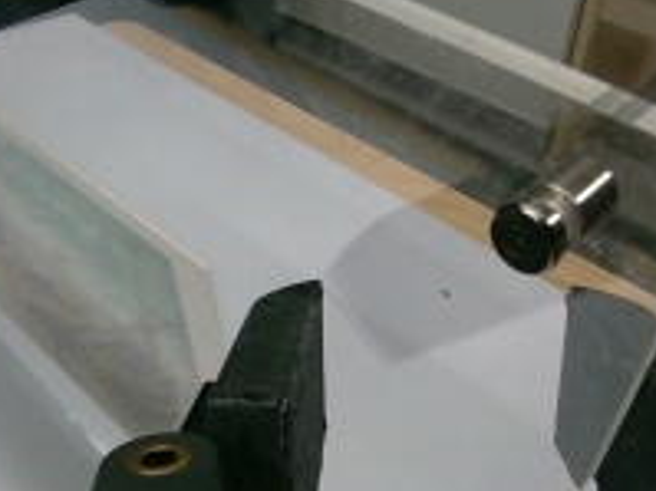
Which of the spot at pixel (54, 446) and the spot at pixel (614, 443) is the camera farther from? spot at pixel (54, 446)
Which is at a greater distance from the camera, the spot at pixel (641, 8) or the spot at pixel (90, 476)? spot at pixel (641, 8)
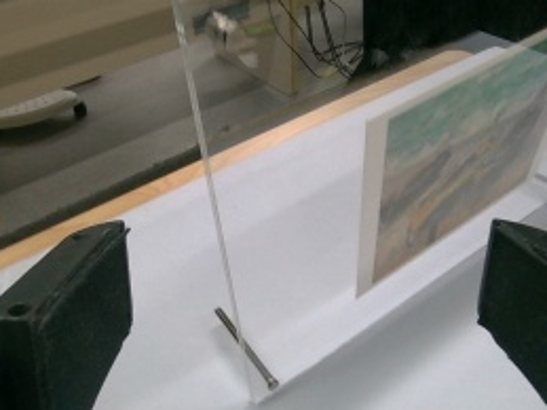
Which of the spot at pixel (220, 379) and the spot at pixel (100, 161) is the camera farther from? spot at pixel (100, 161)
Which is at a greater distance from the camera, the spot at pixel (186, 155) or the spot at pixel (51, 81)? spot at pixel (186, 155)
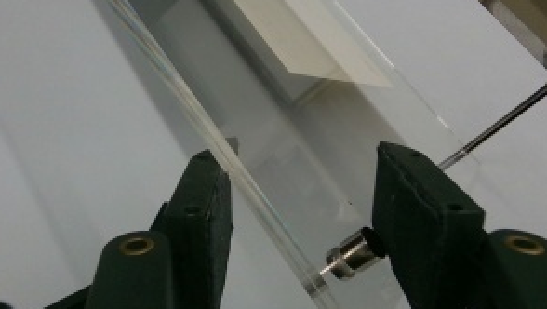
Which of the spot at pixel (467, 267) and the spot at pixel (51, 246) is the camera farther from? spot at pixel (51, 246)
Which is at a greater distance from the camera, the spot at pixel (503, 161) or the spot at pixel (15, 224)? spot at pixel (503, 161)
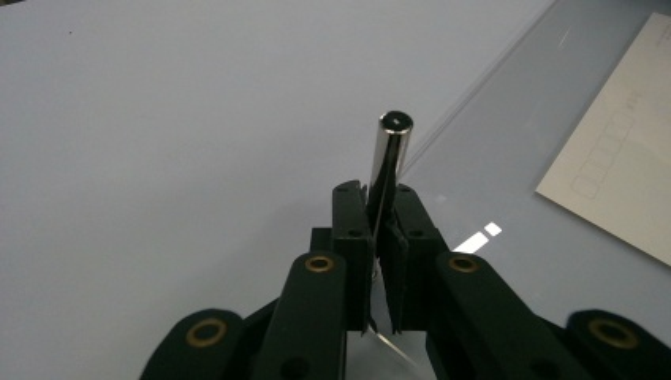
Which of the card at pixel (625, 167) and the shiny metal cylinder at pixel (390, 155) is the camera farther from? card
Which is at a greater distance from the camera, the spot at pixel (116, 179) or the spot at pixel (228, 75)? spot at pixel (228, 75)
